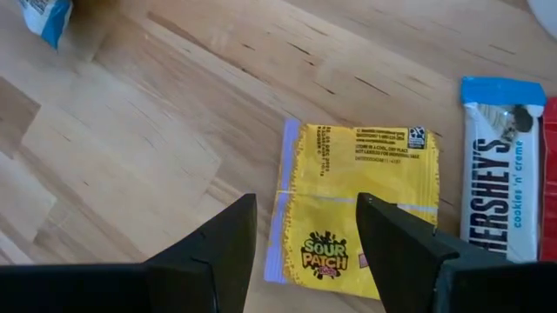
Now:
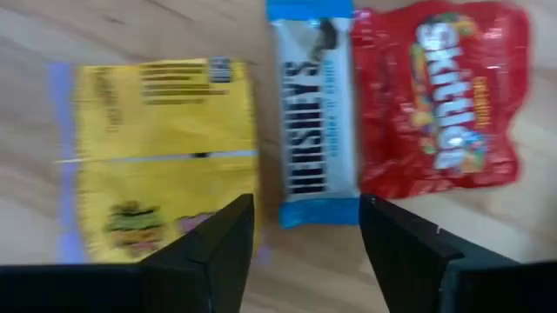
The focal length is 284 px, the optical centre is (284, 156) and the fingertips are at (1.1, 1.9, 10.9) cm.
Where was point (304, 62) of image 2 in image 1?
[495, 140]
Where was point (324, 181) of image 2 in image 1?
[504, 248]
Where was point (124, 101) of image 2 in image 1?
[333, 153]
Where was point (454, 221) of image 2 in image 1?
out of view
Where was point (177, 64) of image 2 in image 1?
[383, 131]
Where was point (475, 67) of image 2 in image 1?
out of view
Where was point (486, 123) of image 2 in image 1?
out of view
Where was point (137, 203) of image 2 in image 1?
[329, 235]
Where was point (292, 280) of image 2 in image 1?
out of view
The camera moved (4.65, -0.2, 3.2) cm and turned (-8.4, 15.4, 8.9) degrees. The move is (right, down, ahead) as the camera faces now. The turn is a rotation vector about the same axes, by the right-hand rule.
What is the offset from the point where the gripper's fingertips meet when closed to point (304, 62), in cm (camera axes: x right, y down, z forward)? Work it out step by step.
Same point in image 1: (495, 140)
Lens distortion: small
Corrected for the turn = (495, 140) rotated by (8.4, -15.4, -8.9) degrees = (391, 79)
Parallax in x = 391 - 304 = 87 px
Pixels from centre = 391 - 284 = 107 px
Depth = (focal length * move right - pixels from centre * move ahead) / parallax = (284 * 4.65 - 107 * 3.2) / 87 = (1320.6 - 342.4) / 87 = 978.2 / 87 = 11.2 cm
Right of the camera = (x - centre x) * depth / focal length = (304 - 284) * 11.2 / 284 = 0.8 cm
Down from the camera = (y - centre y) * depth / focal length = (62 - 156) * 11.2 / 284 = -3.7 cm
From the fingertips = (right, down, depth) - fingertips = (0.8, -3.7, 11.2) - (1.1, 1.9, 10.9) = (-0.3, -5.6, 0.3) cm
If I closed now, would that point be between the fingertips? no
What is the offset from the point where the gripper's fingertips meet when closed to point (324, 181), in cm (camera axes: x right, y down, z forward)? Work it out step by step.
Same point in image 1: (504, 248)
Lens distortion: small
Corrected for the turn = (504, 248) rotated by (8.4, -15.4, -8.9) degrees = (404, 170)
Parallax in x = 404 - 324 = 80 px
Pixels from centre = 404 - 284 = 120 px
Depth = (focal length * move right - pixels from centre * move ahead) / parallax = (284 * 4.65 - 120 * 3.2) / 80 = (1320.6 - 384) / 80 = 936.6 / 80 = 11.7 cm
Right of the camera = (x - centre x) * depth / focal length = (324 - 284) * 11.7 / 284 = 1.6 cm
Down from the camera = (y - centre y) * depth / focal length = (181 - 156) * 11.7 / 284 = 1.0 cm
From the fingertips = (right, down, depth) - fingertips = (1.6, 1.0, 11.7) - (1.1, 1.9, 10.9) = (0.5, -0.9, 0.8) cm
If I closed now, would that point be between the fingertips? maybe
